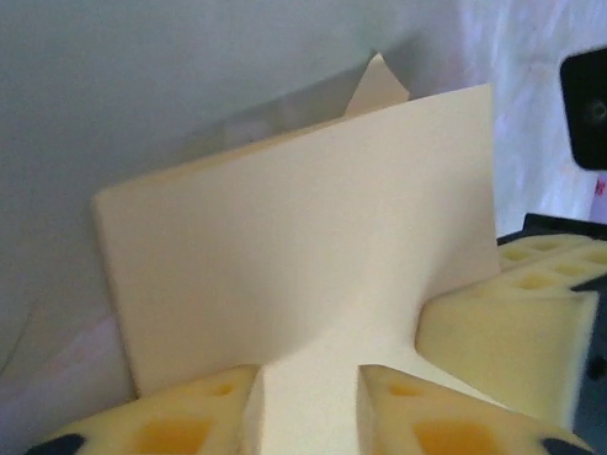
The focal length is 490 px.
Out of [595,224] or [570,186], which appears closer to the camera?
[595,224]

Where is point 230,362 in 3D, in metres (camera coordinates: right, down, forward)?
(-0.013, 0.025, 0.090)

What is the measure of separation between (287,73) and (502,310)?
0.075 meters

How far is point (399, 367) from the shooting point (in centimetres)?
12.7

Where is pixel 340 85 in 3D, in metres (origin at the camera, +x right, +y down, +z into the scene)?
(0.008, -0.031, 0.103)

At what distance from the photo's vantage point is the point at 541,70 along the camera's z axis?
0.756 ft

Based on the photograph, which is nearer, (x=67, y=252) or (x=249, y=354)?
(x=67, y=252)

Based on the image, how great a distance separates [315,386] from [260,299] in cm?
2.9

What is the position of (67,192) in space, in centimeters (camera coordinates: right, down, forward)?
(-3.0, -0.5, 6.2)

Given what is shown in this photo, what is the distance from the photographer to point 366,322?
0.113 m

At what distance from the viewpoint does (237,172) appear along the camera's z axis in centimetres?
8.0

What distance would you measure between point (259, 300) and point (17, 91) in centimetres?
5.2

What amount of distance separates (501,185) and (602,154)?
0.199ft

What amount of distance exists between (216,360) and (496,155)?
16.4 centimetres

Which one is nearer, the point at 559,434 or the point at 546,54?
the point at 559,434

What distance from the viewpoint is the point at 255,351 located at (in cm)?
9.3

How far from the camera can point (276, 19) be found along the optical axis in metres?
0.083

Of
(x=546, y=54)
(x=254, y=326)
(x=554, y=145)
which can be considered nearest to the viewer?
(x=254, y=326)

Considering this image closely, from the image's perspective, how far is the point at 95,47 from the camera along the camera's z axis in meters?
0.059

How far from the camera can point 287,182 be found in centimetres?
8.8

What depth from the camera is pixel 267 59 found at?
0.084 m

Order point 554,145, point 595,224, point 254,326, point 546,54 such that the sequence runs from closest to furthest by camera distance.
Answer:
point 254,326 < point 595,224 < point 546,54 < point 554,145
